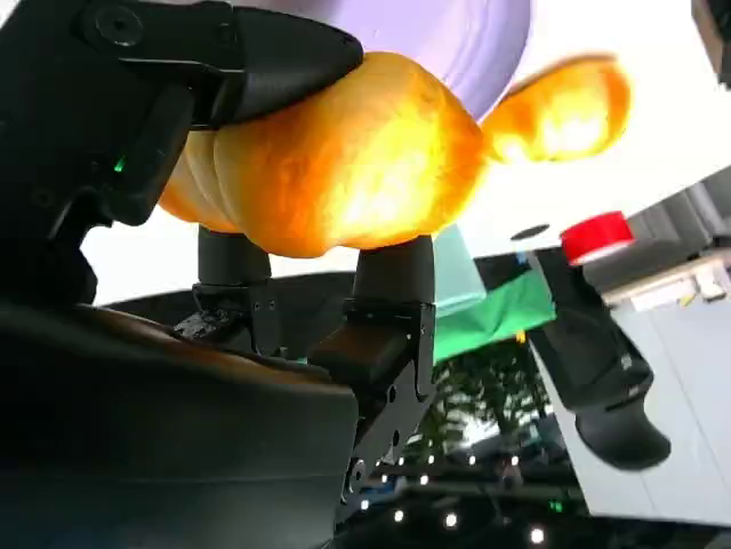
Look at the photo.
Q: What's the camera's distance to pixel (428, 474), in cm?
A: The camera is 467.7 centimetres from pixel (428, 474).
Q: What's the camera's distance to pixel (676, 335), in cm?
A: The camera is 185.9 centimetres from pixel (676, 335).
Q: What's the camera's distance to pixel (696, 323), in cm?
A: The camera is 181.2 centimetres from pixel (696, 323).
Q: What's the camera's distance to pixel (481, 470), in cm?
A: The camera is 458.7 centimetres from pixel (481, 470).
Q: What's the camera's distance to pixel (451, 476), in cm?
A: The camera is 463.9 centimetres from pixel (451, 476).
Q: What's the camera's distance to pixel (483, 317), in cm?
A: The camera is 100.7 centimetres from pixel (483, 317).
